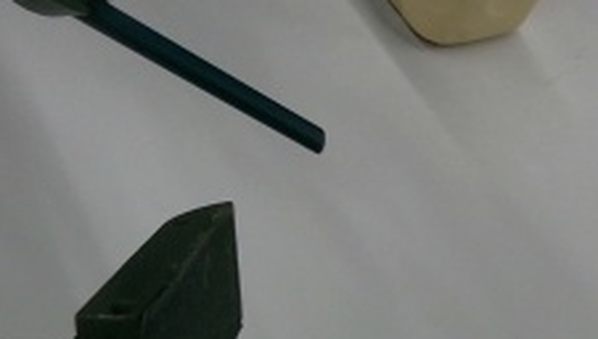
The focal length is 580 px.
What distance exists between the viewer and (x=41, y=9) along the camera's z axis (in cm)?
15.2

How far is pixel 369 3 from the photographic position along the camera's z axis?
12.97 inches

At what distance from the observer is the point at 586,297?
23.6 cm

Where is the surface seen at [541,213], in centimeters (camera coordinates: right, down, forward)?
(11.6, 2.1, 26.1)

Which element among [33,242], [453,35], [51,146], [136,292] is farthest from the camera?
[453,35]

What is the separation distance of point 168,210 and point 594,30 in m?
0.293

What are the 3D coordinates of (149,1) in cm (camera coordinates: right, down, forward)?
(-7.1, -8.1, 29.8)

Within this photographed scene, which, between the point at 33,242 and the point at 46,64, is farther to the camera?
the point at 46,64

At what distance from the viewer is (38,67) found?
0.262 m

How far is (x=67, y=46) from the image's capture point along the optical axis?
0.272m

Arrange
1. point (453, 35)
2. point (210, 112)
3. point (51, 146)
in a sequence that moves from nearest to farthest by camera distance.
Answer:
point (51, 146), point (210, 112), point (453, 35)

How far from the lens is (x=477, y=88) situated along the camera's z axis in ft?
0.996

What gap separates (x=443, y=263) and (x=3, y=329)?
16.0 centimetres

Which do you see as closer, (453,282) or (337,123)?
(453,282)

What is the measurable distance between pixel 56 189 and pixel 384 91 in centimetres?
15.4

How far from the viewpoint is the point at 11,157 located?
234 mm

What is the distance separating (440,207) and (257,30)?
5.08 inches

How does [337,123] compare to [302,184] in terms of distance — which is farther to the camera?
[337,123]

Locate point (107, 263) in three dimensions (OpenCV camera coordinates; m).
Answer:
(-0.067, 0.034, 0.214)

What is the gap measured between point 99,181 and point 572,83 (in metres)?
0.258

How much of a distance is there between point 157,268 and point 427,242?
0.584 ft

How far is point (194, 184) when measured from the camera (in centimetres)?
24.0

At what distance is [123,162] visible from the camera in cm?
24.1
